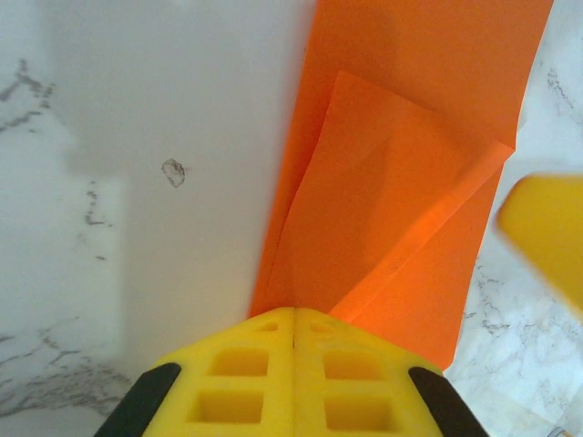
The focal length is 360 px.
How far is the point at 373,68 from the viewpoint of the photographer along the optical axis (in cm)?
8.6

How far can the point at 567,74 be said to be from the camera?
0.14 meters

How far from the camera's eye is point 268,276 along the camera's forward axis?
85 mm

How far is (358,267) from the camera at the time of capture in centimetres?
10.1

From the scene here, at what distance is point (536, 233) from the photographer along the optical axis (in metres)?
0.08

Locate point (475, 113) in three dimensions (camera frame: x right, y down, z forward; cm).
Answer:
(6.0, -3.3, 11.4)

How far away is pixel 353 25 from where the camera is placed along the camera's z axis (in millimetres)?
80

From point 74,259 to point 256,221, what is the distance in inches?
1.41

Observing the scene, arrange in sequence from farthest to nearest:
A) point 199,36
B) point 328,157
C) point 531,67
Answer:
point 531,67
point 328,157
point 199,36

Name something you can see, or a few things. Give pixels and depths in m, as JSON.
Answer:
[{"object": "orange paper", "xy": [428, 109], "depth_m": 0.101}]

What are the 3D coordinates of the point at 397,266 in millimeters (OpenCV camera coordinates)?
(34, 15, 111)

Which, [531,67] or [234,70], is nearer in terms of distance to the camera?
[234,70]

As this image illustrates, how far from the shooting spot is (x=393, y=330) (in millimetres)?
121

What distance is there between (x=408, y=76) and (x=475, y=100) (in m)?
0.03

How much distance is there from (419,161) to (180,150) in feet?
0.23

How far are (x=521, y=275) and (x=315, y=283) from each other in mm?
127

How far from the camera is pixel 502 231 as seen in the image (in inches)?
3.33

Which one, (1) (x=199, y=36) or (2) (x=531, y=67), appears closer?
(1) (x=199, y=36)
